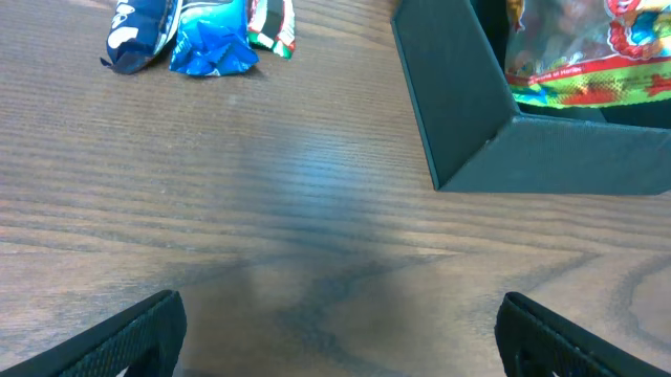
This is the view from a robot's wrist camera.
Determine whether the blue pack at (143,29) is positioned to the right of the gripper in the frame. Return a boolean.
False
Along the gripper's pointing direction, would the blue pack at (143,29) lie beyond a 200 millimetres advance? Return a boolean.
False
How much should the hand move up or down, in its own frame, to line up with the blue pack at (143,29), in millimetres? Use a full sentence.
The TCP, moving up or down in the tool frame to center on the blue pack at (143,29), needs to go 69 millimetres up.
